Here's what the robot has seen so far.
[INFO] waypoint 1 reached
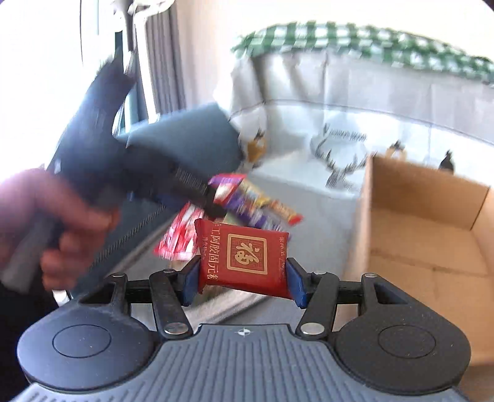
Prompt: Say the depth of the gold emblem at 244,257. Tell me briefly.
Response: About 12.0 cm from the camera.

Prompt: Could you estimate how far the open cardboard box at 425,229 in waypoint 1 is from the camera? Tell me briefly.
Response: Maybe 32.7 cm.

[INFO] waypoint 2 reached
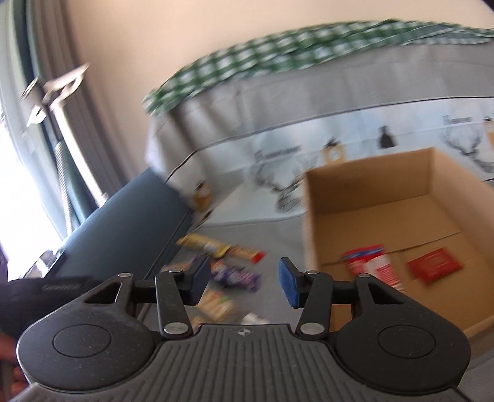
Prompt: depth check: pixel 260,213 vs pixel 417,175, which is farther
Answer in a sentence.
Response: Pixel 260,213 sits farther back.

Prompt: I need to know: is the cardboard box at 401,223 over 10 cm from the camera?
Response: Yes.

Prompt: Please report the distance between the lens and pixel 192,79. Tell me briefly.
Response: Approximately 59.9 cm.

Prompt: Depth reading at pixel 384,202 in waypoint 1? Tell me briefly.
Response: 38.3 cm or so.

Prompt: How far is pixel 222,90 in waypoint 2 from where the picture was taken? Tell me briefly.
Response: 61.2 cm.

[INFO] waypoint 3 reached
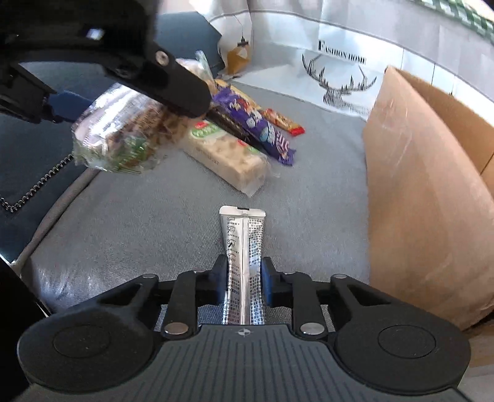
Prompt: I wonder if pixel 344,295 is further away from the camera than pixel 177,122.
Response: No.

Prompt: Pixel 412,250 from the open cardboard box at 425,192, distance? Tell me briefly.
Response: Just about 3.9 cm.

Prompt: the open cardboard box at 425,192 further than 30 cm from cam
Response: No.

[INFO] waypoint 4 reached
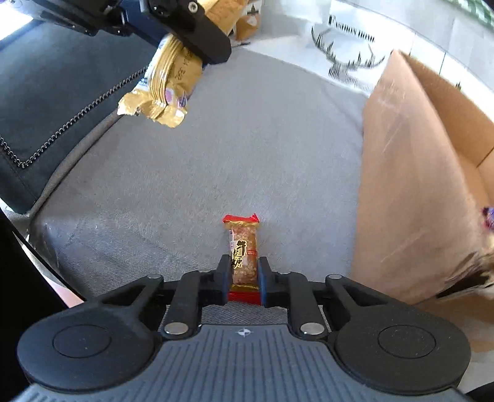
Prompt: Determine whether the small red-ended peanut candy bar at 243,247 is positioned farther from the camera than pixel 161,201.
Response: No.

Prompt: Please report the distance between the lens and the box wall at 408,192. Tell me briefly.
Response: Somewhere near 13.1 cm.

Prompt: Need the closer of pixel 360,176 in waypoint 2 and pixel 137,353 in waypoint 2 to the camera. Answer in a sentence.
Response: It's pixel 137,353 in waypoint 2.

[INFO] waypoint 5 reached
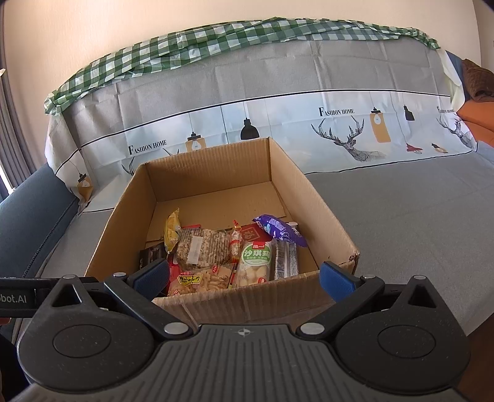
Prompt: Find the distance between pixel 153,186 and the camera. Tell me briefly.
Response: 48.4 cm.

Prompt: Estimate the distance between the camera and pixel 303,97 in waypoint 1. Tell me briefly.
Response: Roughly 58.3 cm from the viewpoint.

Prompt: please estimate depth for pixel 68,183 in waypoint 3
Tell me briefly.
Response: Depth: 20.4 cm.

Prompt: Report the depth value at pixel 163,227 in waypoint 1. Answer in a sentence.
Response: I'd say 41.6 cm.

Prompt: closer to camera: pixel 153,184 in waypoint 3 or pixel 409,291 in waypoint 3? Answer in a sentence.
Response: I'd say pixel 409,291 in waypoint 3.

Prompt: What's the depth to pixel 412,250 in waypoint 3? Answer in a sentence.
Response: It's 11.7 cm away.

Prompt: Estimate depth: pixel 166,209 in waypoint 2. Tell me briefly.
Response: Around 54.4 cm.

